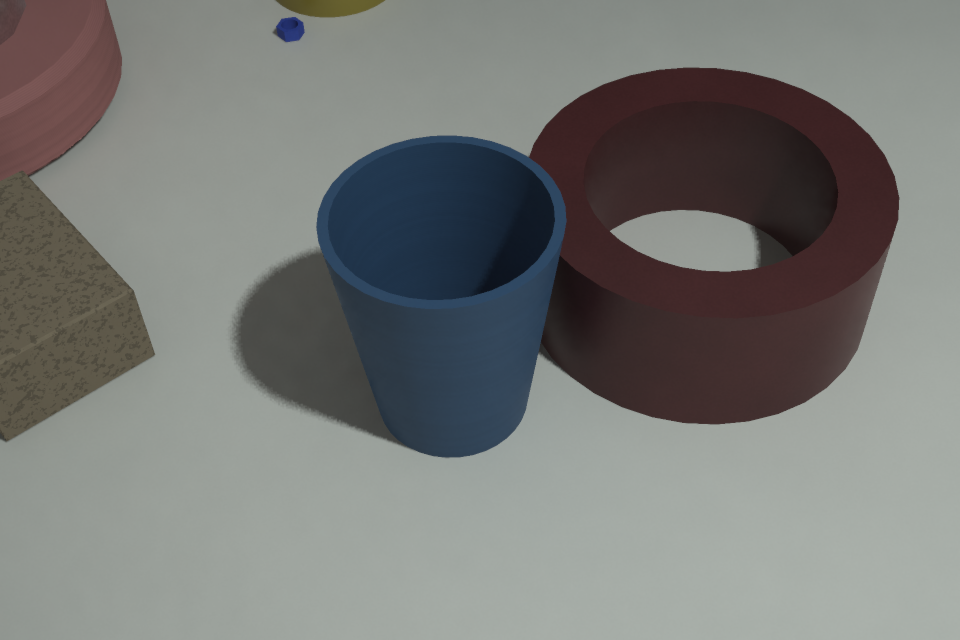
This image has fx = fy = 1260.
how far away is the cup at (445, 250) from the camera in this shot
In centimeters, please. Just the number. 37.5
How far apart, point to point, are the nut at (290, 29) and the cup at (445, 250)? In centimeters, please. Just the number. 17.8
Nearer to camera: pixel (321, 229), or pixel (42, 177)? pixel (321, 229)
please estimate depth for the nut at (290, 29)
In centimeters, please. Just the number. 50.9
What is the depth value of pixel (695, 333)? In centimeters, please. Just the number. 34.9
Could you estimate how far pixel (811, 281) is from the camera? In centimeters, please. Just the number. 35.1
